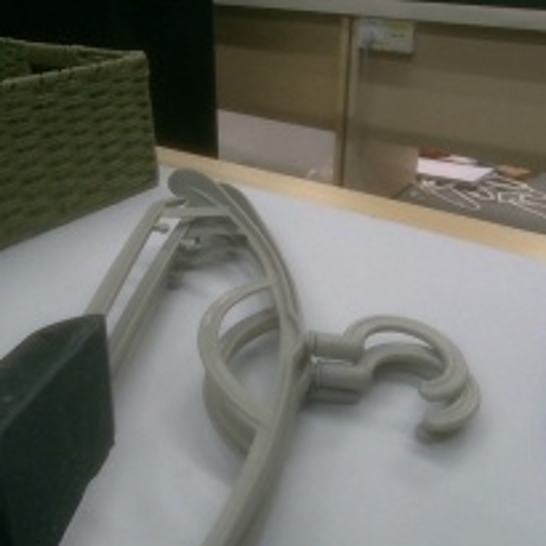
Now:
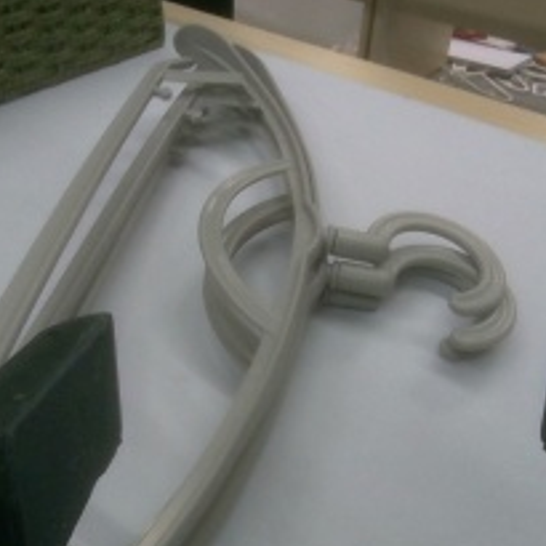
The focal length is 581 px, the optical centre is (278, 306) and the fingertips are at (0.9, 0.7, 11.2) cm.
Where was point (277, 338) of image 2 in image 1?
[270, 428]
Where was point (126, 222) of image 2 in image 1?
[132, 339]
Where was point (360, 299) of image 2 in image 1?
[342, 394]
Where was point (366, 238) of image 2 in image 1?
[343, 340]
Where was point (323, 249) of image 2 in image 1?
[306, 351]
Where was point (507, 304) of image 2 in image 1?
[471, 388]
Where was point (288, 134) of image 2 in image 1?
[271, 255]
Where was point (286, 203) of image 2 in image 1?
[272, 314]
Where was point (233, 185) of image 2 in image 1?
[225, 300]
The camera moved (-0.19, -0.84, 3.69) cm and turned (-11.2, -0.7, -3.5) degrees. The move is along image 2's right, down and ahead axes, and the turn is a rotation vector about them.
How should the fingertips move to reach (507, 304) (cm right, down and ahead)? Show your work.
Match in image 1: (471, 388)
Lens distortion: small
Corrected for the turn = (471, 388) rotated by (11.2, 0.7, 3.5) degrees = (475, 286)
Disparity in x = 475 − 507 = -32 px
Pixels from centre = 475 − 278 = 197 px
Depth = (focal length × move right − pixels from centre × move ahead) ÷ disparity = (581 × (-0.19) − 197 × 3.69) ÷ (-32) = (-110.39 − 726.93) ÷ (-32) = -837.32 ÷ (-32) = 26.2 cm
Right of the camera = (x − centre x) × depth ÷ focal length = (507 − 278) × 26.2 ÷ 581 = 10.3 cm
Down from the camera = (y − centre y) × depth ÷ focal length = (304 − 306) × 26.2 ÷ 581 = -0.1 cm
From the fingertips = (right, down, depth) − fingertips = (10.3, -0.1, 26.2) − (0.9, 0.7, 11.2) = (9.4, -0.8, 15.0) cm
Between the fingers? no
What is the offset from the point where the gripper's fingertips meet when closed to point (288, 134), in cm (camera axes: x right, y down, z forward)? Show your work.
Match in image 1: (271, 255)
Lens distortion: small
Corrected for the turn = (271, 255) rotated by (11.2, 0.7, 3.5) degrees = (285, 137)
Disparity in x = 285 − 288 = -3 px, too small to triangulate
Depth by eye ≈ 32.7 cm
Right of the camera = (x − centre x) × depth ÷ focal length = (288 − 278) × 32.7 ÷ 581 = 0.6 cm
Down from the camera = (y − centre y) × depth ÷ focal length = (134 − 306) × 32.7 ÷ 581 = -9.7 cm
From the fingertips = (right, down, depth) − fingertips = (0.6, -9.7, 32.7) − (0.9, 0.7, 11.2) = (-0.3, -10.4, 21.5) cm
Between the fingers? no
